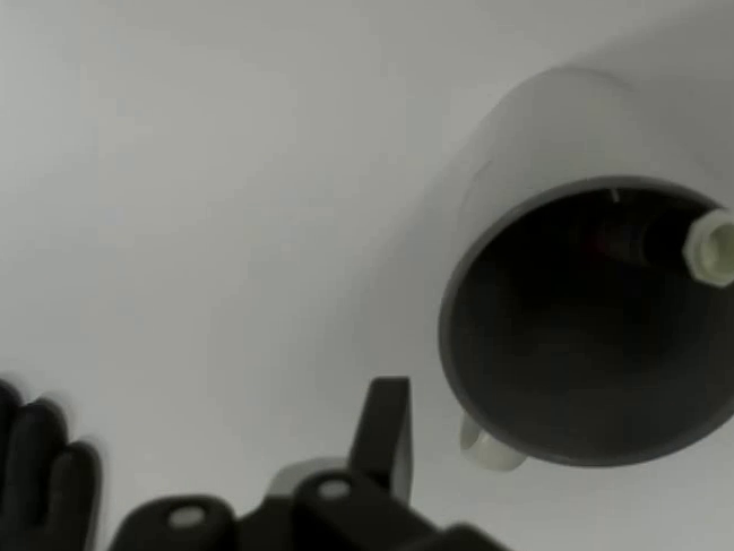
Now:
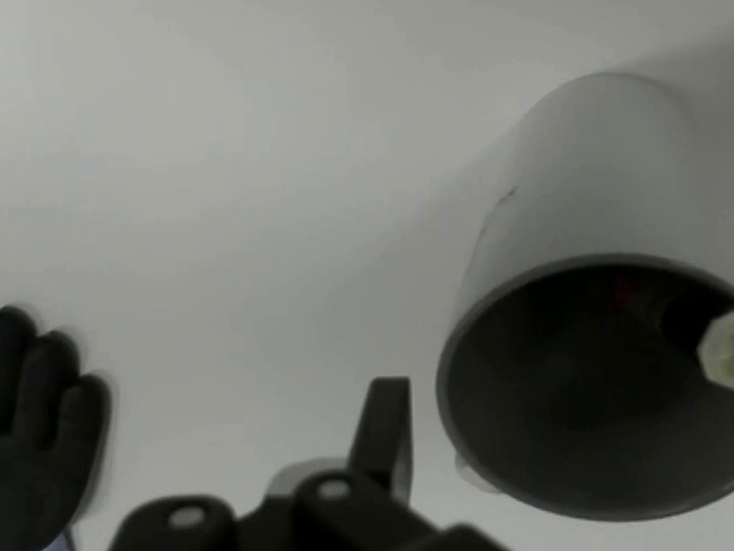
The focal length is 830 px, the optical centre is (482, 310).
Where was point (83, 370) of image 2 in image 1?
[71, 437]
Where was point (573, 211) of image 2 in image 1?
[548, 157]
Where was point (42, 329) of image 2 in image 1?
[27, 398]
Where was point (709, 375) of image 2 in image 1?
[696, 274]
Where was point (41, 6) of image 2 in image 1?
[13, 66]
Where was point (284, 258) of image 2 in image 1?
[267, 292]
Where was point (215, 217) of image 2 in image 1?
[196, 258]
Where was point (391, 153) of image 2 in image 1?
[362, 172]
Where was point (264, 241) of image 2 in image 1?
[245, 277]
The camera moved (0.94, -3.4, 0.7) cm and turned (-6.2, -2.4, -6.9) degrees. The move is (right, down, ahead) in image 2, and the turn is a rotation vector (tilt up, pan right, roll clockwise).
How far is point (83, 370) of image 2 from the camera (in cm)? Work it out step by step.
Same point in image 1: (71, 437)
Lens distortion: small
Without the rotation = (71, 437) rotated by (6.2, 2.4, 6.9) degrees = (110, 298)
Shift in y = 298 - 370 = -72 px
Pixels from centre = 298 - 310 = -12 px
Depth = (focal length * move down - pixels from centre * move ahead) / shift = (830 * (-3.4) - (-12) * 0.7) / (-72) = (-2822 - (-8.4)) / (-72) = -2813.6 / (-72) = 39.1 cm
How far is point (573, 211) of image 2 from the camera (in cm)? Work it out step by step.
Same point in image 1: (548, 157)
Lens distortion: small
Without the rotation = (548, 157) rotated by (6.2, 2.4, 6.9) degrees = (609, 73)
Shift in y = 73 - 211 = -138 px
Pixels from centre = 73 - 310 = -237 px
Depth = (focal length * move down - pixels from centre * move ahead) / shift = (830 * (-3.4) - (-237) * 0.7) / (-138) = (-2822 - (-165.9)) / (-138) = -2656.1 / (-138) = 19.2 cm
